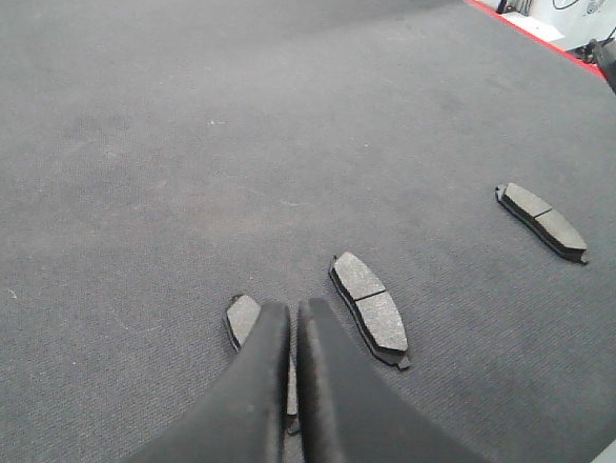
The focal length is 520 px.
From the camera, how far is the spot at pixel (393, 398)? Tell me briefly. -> Approximately 7.8 centimetres.
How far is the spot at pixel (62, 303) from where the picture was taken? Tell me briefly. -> The camera is 39.4 centimetres from the spot at pixel (62, 303).
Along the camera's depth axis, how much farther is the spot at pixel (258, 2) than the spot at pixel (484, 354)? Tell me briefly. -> The spot at pixel (258, 2) is 39.7 centimetres farther back.
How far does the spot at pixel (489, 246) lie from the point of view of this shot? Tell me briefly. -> The spot at pixel (489, 246) sits about 50.7 centimetres away.
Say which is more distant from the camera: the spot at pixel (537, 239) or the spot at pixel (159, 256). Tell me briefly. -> The spot at pixel (537, 239).
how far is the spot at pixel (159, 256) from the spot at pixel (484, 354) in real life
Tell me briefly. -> It's about 27.8 centimetres.
